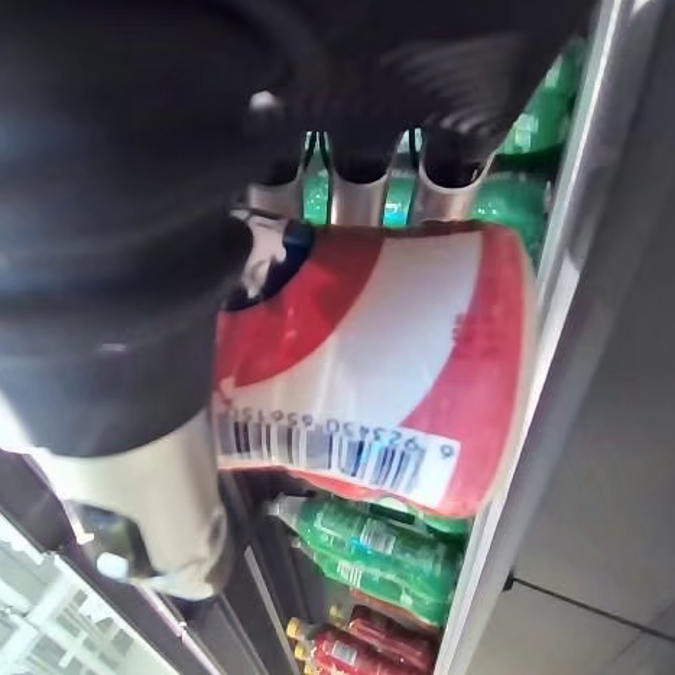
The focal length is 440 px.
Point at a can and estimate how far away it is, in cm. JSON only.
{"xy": [403, 357], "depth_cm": 8.4}
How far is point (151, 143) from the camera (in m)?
0.04
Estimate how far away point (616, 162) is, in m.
0.14
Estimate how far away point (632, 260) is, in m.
0.15
